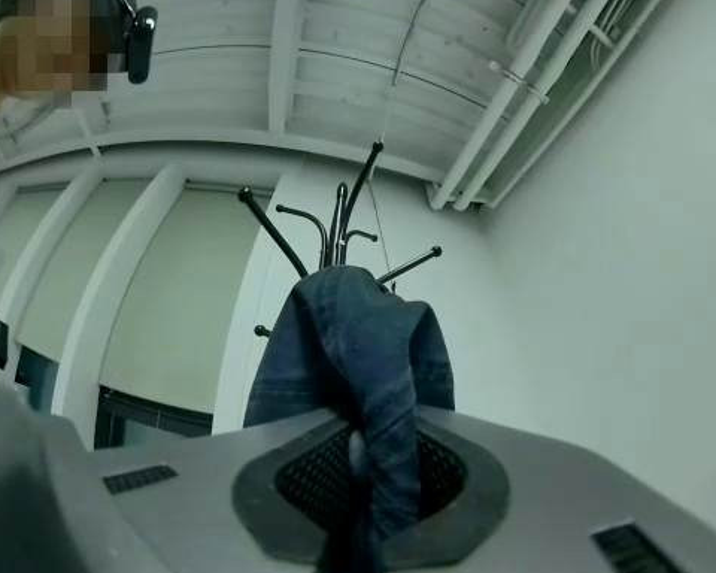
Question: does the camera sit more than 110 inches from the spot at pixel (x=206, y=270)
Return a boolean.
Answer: False

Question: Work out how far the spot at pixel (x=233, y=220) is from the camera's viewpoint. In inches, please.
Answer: Seen from the camera, the spot at pixel (x=233, y=220) lies at a depth of 52.8 inches.

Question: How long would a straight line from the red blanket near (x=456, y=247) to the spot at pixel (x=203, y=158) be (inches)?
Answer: I don't see a red blanket.

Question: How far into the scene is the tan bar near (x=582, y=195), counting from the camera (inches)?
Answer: This image doesn't seem to have a tan bar in it.

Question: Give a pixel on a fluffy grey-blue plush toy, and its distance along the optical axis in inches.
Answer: No fluffy grey-blue plush toy in view, so I can't say.

